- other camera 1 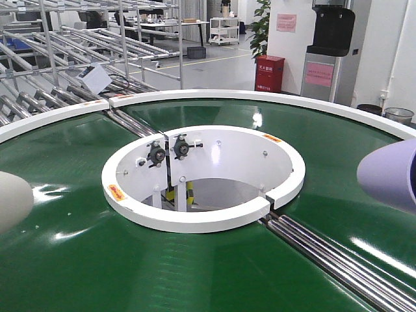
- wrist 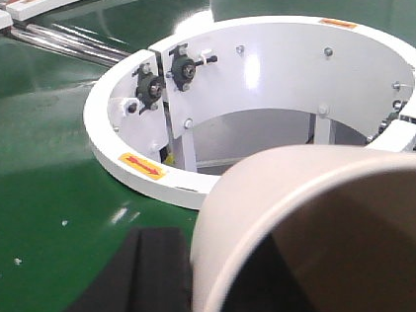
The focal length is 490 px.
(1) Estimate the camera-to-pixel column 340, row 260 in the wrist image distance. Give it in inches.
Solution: 6.8
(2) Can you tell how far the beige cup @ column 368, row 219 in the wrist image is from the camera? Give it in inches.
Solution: 6.5
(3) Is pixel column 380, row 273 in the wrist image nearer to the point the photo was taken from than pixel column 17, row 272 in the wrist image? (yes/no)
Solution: Yes
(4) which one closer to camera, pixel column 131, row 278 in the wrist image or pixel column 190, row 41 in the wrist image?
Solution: pixel column 131, row 278 in the wrist image
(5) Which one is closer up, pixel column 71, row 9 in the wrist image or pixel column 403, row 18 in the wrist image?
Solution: pixel column 403, row 18 in the wrist image
